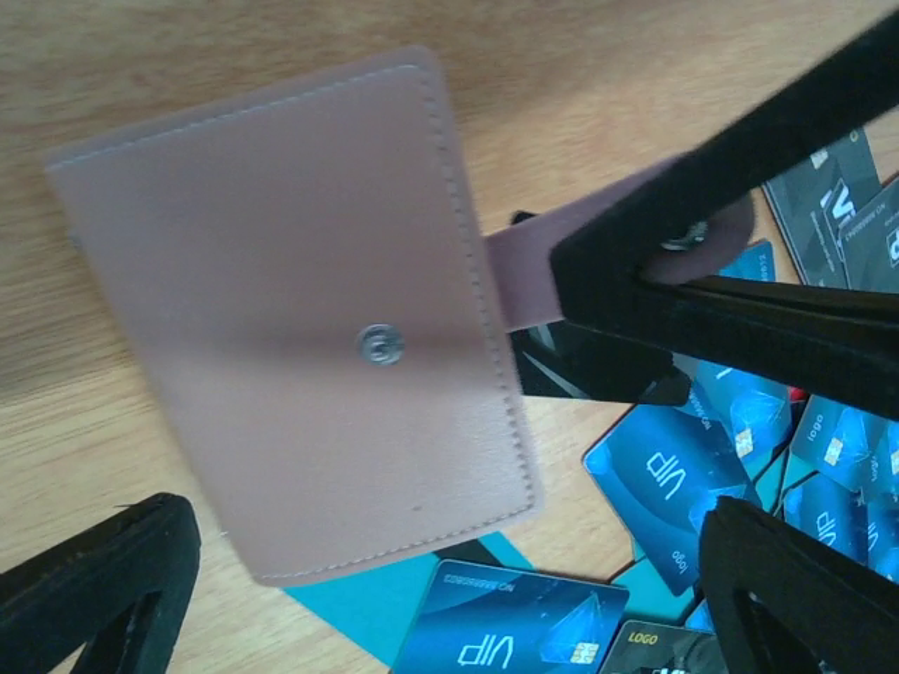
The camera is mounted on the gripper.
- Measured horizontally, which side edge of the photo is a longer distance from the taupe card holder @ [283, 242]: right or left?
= right
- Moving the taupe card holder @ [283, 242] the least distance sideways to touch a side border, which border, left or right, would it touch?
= left
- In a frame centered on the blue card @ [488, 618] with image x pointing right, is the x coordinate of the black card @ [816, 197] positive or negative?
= positive
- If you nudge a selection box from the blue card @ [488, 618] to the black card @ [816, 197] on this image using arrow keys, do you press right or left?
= right
